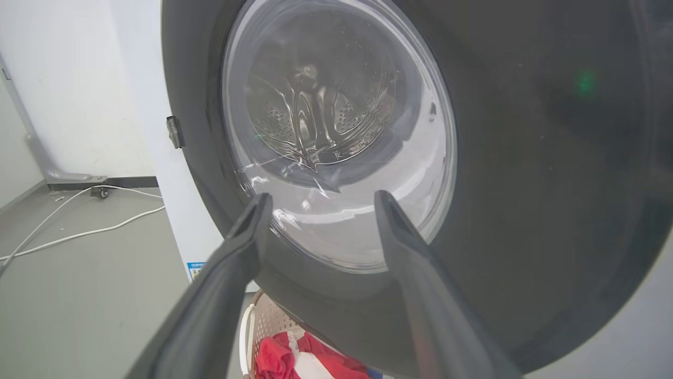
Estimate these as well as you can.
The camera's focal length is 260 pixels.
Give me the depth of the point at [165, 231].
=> The camera is 33.1 inches from the point at [165, 231].
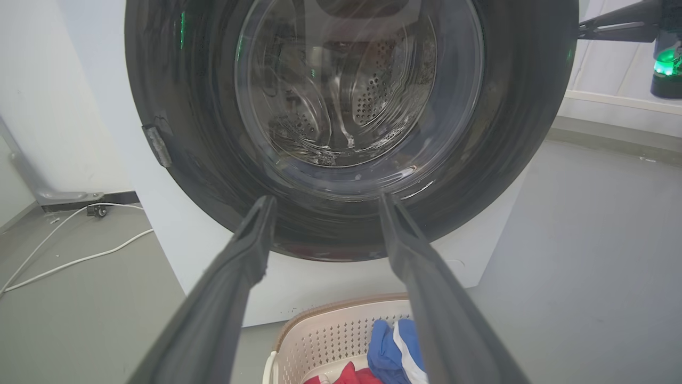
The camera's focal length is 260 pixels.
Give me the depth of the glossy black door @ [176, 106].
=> The camera is 10.6 inches from the glossy black door @ [176, 106].
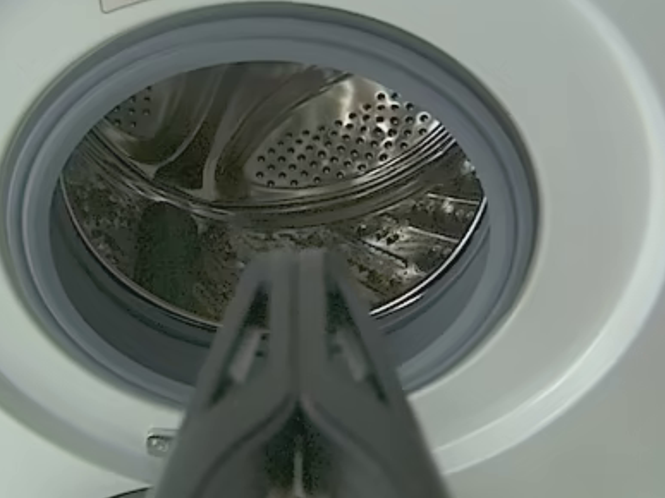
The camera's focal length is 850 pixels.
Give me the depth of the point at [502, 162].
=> The camera is 19.8 inches from the point at [502, 162].
